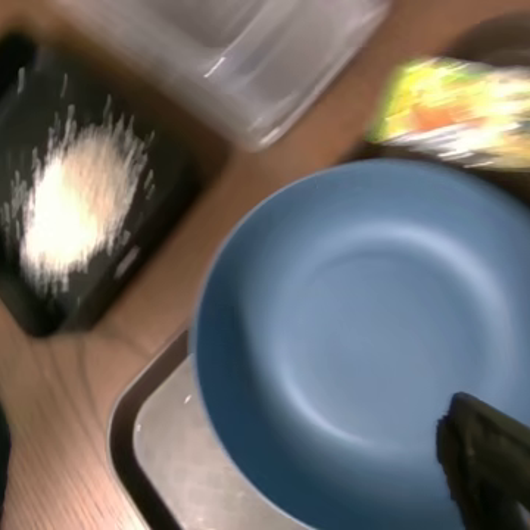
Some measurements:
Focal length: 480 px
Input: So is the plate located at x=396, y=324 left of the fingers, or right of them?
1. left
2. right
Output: 2
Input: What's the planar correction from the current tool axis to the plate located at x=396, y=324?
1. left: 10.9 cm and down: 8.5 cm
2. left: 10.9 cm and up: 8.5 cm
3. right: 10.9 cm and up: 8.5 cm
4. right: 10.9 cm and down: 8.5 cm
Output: 4
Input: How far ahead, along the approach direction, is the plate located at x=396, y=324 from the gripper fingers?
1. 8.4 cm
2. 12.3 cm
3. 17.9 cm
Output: 3
